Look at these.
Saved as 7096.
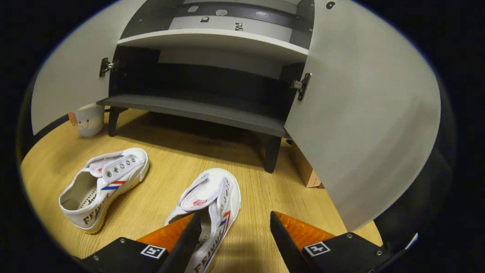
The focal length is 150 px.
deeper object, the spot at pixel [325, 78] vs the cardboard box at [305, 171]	The cardboard box at [305, 171]
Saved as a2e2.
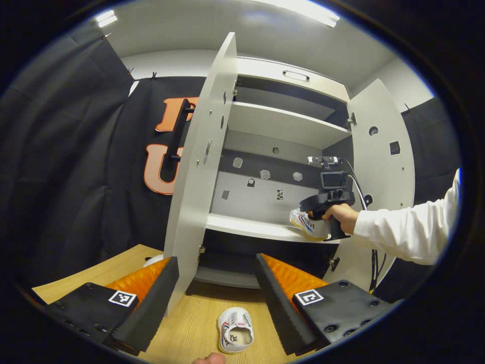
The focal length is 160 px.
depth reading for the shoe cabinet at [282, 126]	59.6 centimetres
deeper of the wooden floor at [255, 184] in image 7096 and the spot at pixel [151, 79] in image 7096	The spot at pixel [151, 79] in image 7096
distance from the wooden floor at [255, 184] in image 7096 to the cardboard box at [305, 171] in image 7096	14.5 centimetres
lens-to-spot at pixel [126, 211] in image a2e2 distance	81.0 centimetres
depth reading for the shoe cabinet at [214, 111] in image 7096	31.4 centimetres
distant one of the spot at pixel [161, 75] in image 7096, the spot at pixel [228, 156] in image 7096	The spot at pixel [161, 75] in image 7096
